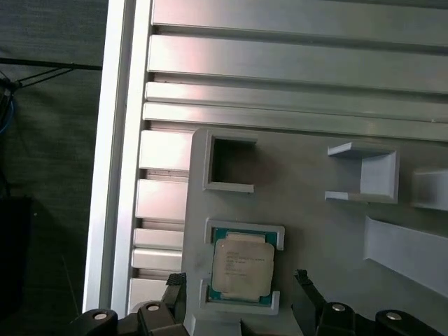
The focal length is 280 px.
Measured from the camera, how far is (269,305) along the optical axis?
20.3 cm

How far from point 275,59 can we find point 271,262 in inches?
6.32

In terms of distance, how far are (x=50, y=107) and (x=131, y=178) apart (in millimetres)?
1096

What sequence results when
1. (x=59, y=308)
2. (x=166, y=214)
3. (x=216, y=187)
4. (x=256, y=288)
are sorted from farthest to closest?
1. (x=59, y=308)
2. (x=166, y=214)
3. (x=256, y=288)
4. (x=216, y=187)

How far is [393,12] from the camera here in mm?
229

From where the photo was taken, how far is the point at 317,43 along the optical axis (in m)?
0.233

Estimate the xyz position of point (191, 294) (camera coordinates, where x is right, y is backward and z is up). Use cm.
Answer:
(-2.4, -21.3, -9.5)

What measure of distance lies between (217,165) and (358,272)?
0.138m

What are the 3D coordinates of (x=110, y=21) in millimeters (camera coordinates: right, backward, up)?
(-93, -229, 124)

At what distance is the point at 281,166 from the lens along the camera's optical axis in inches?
8.58

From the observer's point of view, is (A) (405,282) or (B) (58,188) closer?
(A) (405,282)

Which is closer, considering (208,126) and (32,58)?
(208,126)

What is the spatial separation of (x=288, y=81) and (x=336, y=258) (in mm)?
146

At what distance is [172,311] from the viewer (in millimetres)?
108

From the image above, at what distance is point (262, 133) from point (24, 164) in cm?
118.2

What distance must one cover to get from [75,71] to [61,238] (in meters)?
0.662

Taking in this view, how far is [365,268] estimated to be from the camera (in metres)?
0.215

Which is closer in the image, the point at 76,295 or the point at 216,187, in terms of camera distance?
the point at 216,187

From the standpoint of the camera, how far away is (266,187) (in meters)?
0.217

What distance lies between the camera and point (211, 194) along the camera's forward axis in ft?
0.711

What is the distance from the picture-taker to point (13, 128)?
3.573 feet

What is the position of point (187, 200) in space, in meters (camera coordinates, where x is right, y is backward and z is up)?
(-0.027, -0.217, -0.023)

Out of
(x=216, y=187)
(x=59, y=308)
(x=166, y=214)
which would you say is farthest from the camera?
(x=59, y=308)
